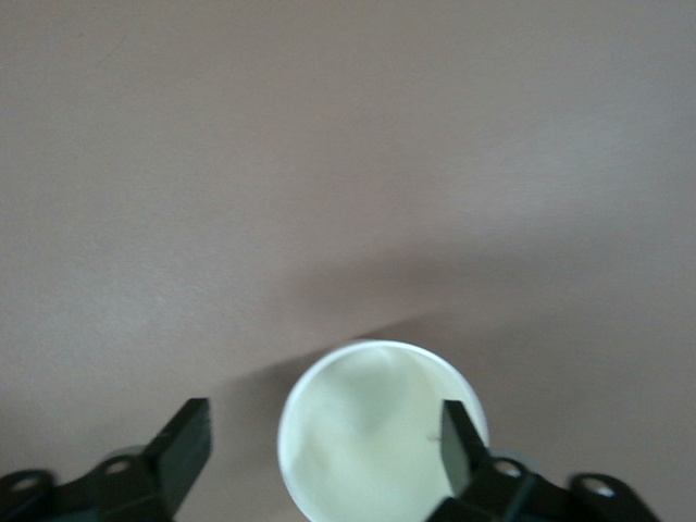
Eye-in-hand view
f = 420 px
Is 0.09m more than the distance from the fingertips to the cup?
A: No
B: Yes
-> B
